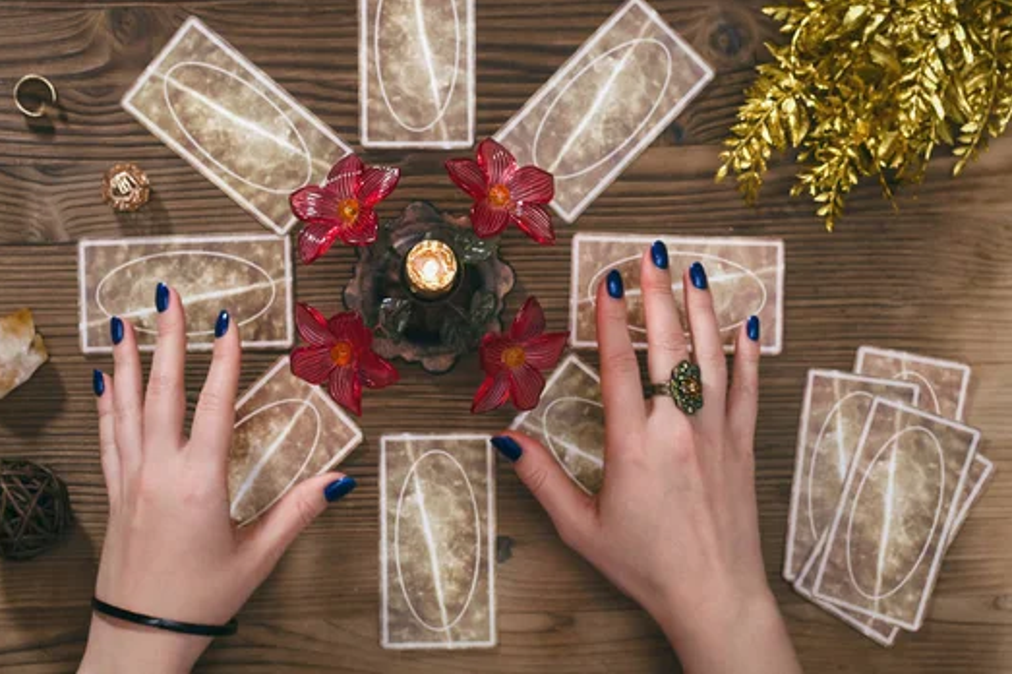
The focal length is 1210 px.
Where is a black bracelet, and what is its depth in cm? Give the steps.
Position in the image: (163, 622)
Edge pixels: (91, 607), (233, 634)
Apparent size = √((233 − 91)² + (634 − 607)²) = 145 px
Physical size ≈ 7.2 cm
Depth = focal length × physical size ÷ apparent size = 1210 × 7.2 ÷ 145 = 60.1 cm
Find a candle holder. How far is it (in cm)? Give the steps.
Position in the image: (424, 291)
Edge pixels: (422, 202), (436, 372)
Apparent size = √((436 − 422)² + (372 − 202)²) = 171 px
Physical size ≈ 8.6 cm
Depth = focal length × physical size ÷ apparent size = 1210 × 8.6 ÷ 171 = 60.9 cm
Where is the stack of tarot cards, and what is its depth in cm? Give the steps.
Position in the image: (881, 487)
Edge pixels: (858, 630), (904, 355)
Apparent size = √((904 − 858)² + (630 − 355)²) = 279 px
Physical size ≈ 15.2 cm
Depth = focal length × physical size ÷ apparent size = 1210 × 15.2 ÷ 279 = 65.9 cm
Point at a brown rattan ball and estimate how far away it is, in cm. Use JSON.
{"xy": [20, 510], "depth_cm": 61.9}
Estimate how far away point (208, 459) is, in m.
0.611
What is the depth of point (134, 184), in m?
0.644
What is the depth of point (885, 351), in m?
0.666
